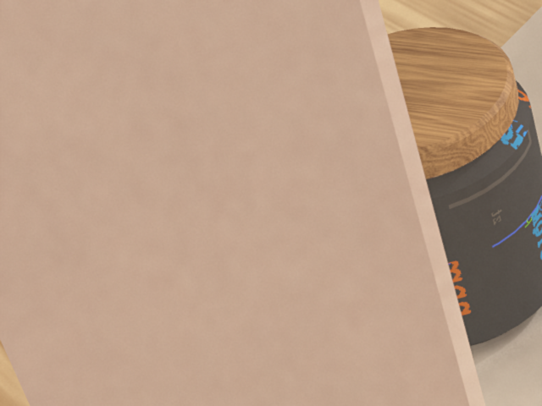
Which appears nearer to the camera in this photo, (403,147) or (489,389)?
(403,147)

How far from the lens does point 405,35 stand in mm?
829

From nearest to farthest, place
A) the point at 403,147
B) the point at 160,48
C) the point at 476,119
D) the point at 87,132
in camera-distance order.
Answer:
the point at 403,147
the point at 160,48
the point at 87,132
the point at 476,119

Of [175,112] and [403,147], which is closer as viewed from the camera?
[403,147]

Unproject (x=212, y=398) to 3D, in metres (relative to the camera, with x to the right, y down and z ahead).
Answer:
(-0.020, 0.065, 0.701)

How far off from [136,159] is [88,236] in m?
0.060

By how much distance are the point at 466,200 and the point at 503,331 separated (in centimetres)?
6.9

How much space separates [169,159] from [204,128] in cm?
2.7

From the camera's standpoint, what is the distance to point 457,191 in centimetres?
77.9

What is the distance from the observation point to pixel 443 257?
571 mm

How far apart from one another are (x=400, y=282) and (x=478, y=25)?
448 mm

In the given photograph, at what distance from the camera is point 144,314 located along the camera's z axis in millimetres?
694

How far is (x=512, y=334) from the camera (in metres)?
0.831

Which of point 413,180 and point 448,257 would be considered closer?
point 413,180

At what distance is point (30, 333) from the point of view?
2.495ft

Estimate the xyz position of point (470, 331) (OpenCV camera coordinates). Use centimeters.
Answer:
(7.8, 5.0, 82.0)

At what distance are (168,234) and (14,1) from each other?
87 millimetres

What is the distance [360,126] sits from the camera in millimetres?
549

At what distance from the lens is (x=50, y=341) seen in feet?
2.473

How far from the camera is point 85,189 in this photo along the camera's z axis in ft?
2.184

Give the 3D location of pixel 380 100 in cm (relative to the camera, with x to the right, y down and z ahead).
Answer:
(2.8, -2.6, 53.6)

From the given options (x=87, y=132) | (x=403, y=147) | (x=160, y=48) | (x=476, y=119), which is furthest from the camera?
(x=476, y=119)

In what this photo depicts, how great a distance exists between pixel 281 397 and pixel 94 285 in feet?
0.260
